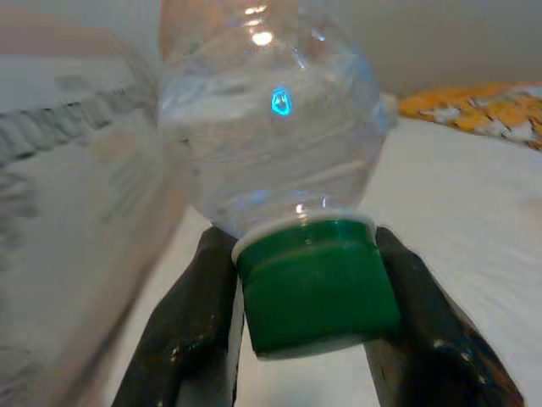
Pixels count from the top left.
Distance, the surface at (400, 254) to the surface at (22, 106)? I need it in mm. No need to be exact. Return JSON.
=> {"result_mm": 463}
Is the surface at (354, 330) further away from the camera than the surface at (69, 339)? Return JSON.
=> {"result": false}
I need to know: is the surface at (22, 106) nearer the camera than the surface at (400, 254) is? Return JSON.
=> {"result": false}
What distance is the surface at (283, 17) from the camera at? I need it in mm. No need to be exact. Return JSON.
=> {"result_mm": 100}
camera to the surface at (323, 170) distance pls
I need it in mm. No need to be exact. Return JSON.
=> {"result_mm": 85}
